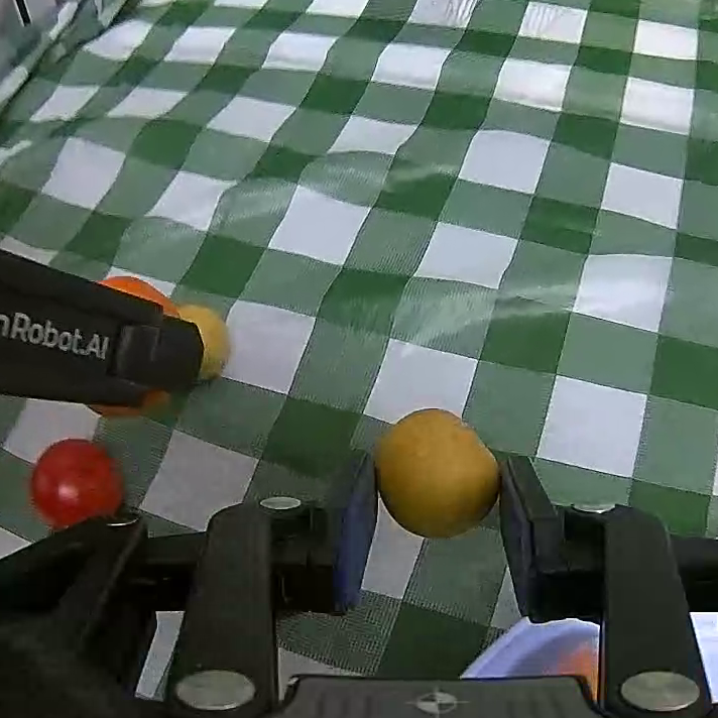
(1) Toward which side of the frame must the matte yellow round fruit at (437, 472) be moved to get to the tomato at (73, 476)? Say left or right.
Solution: left
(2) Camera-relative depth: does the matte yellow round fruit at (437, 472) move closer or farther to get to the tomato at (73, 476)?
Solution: farther
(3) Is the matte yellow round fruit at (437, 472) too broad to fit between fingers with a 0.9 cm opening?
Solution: yes
